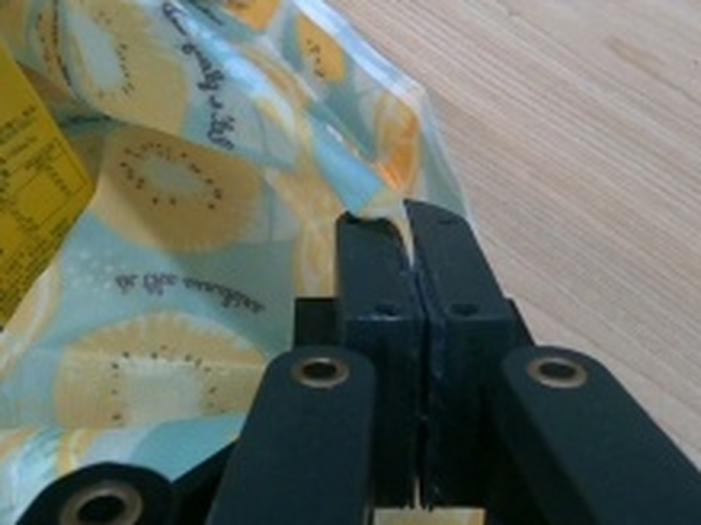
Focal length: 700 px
- the surface at (606, 302) → the surface at (56, 404) length: 144 mm
- 3D dist the surface at (660, 324) to the surface at (8, 107): 172 mm
- the surface at (523, 401) distance to camera: 67 mm
- spatial distance the surface at (523, 401) to the surface at (692, 78): 205 mm
- the surface at (606, 302) range from camera: 197 mm
- farther from camera (the surface at (8, 107) vs the surface at (660, 324)): the surface at (660, 324)
- the surface at (577, 430) z distance from camera: 63 mm
